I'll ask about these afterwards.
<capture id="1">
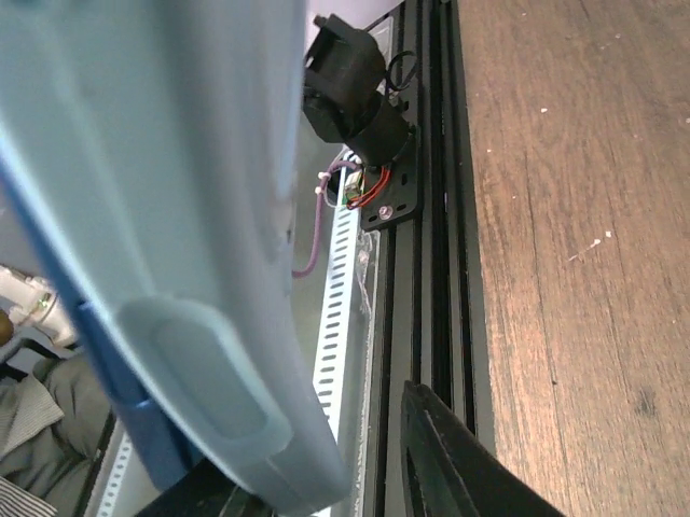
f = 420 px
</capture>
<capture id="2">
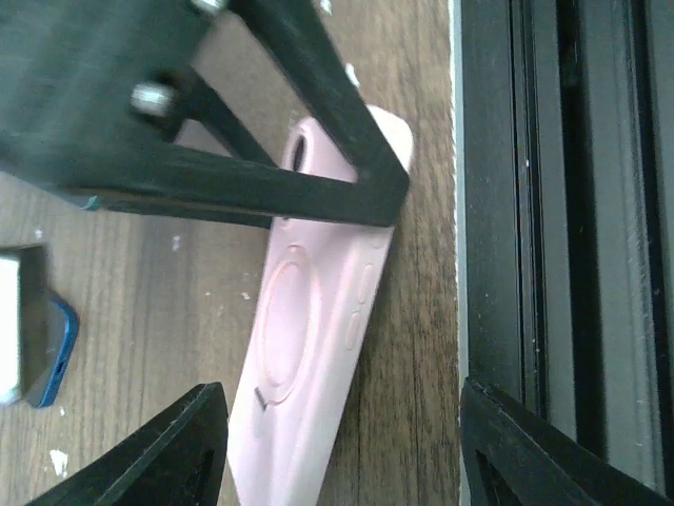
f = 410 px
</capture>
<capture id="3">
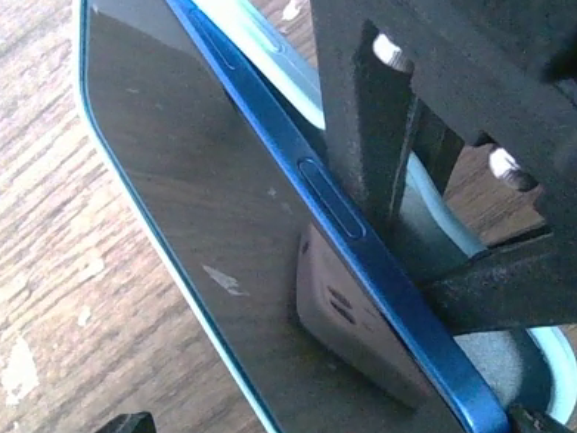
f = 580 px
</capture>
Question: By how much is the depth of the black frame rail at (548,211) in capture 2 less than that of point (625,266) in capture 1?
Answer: 12.2 centimeters.

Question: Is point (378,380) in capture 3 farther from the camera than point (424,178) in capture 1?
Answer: No.

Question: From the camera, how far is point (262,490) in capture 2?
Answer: 14.1 centimeters.

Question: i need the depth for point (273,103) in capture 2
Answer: 21.0 centimeters.

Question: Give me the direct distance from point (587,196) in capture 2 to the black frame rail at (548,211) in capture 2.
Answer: 1.3 centimeters.

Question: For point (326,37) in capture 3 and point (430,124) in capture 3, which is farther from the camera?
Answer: Point (430,124) in capture 3.

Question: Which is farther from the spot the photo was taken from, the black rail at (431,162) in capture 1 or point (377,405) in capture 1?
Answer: The black rail at (431,162) in capture 1.

